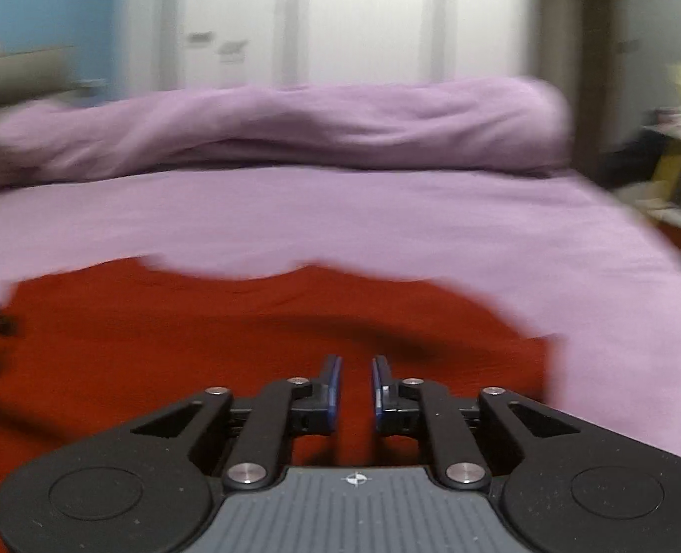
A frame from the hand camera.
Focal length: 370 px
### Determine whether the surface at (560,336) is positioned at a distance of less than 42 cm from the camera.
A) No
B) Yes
B)

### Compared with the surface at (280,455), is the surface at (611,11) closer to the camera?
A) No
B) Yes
A)

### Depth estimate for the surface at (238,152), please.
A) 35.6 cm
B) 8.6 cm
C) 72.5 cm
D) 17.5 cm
C)

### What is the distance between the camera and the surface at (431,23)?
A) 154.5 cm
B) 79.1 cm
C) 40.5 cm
A)

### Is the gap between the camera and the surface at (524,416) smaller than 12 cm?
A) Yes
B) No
A)

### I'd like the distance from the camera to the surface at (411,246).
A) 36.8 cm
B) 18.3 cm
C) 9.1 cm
A)

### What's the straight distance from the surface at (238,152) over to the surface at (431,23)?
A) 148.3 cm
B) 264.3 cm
A)

